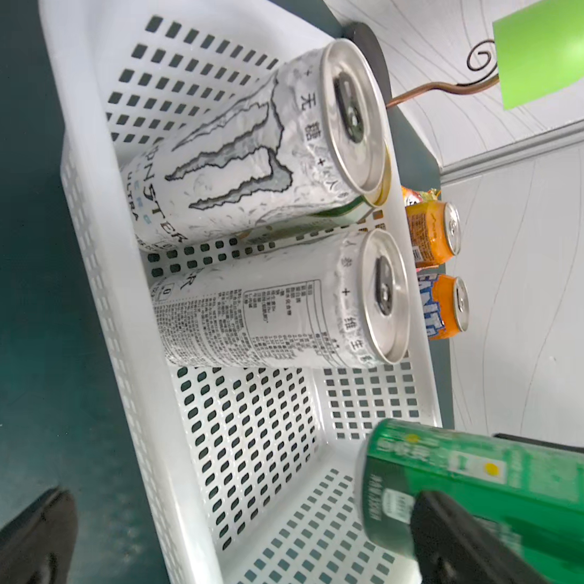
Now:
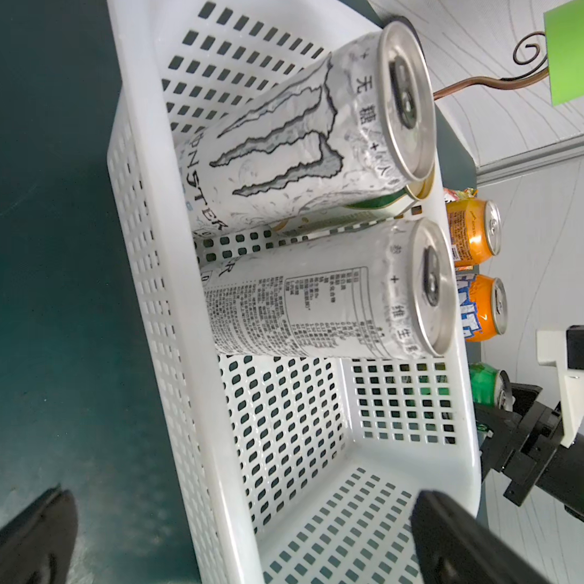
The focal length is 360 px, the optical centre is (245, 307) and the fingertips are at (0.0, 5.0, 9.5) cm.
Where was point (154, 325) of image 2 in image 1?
[114, 341]
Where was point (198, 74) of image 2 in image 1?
[151, 86]
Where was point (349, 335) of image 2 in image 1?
[306, 347]
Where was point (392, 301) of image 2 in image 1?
[344, 313]
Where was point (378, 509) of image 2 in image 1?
[350, 509]
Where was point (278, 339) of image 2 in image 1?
[239, 351]
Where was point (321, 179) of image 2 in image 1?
[273, 193]
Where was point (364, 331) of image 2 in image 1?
[320, 342]
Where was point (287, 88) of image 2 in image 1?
[237, 102]
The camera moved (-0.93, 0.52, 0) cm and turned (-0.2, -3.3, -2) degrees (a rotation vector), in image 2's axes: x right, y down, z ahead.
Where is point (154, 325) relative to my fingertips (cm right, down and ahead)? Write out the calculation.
In image 1: (114, 341)
Lens distortion: small
Corrected for the turn = (114, 341) rotated by (0.2, 3.3, 2) degrees = (136, 335)
Disparity in x = 136 − 154 = -18 px
Pixels from centre = 136 − 245 = -109 px
Depth = (focal length × move right − pixels from centre × move ahead) ÷ disparity = (360 × (-0.93) − (-109) × 0) ÷ (-18) = (-334.8 − 0) ÷ (-18) = -334.8 ÷ (-18) = 18.6 cm
Right of the camera = (x − centre x) × depth ÷ focal length = (154 − 245) × 18.6 ÷ 360 = -4.7 cm
Down from the camera = (y − centre y) × depth ÷ focal length = (325 − 307) × 18.6 ÷ 360 = 0.9 cm
Offset = (right, down, depth) − fingertips = (-4.7, 0.9, 18.6) − (0.0, 5.0, 9.5) = (-4.7, -4.1, 9.1) cm
Would the fingertips close on that exact spot? no
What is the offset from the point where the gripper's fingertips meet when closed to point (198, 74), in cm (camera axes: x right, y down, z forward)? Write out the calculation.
In image 1: (151, 86)
Lens distortion: small
Corrected for the turn = (151, 86) rotated by (0.2, 3.3, 2) degrees = (180, 84)
Disparity in x = 180 − 198 = -18 px
Pixels from centre = 180 − 245 = -65 px
Depth = (focal length × move right − pixels from centre × move ahead) ÷ disparity = (360 × (-0.93) − (-65) × 0) ÷ (-18) = (-334.8 − 0) ÷ (-18) = -334.8 ÷ (-18) = 18.6 cm
Right of the camera ≈ -2.5 cm
Down from the camera ≈ -11.3 cm
Offset = (right, down, depth) − fingertips = (-2.5, -11.3, 18.6) − (0.0, 5.0, 9.5) = (-2.5, -16.3, 9.1) cm
Would the fingertips close on that exact spot? no
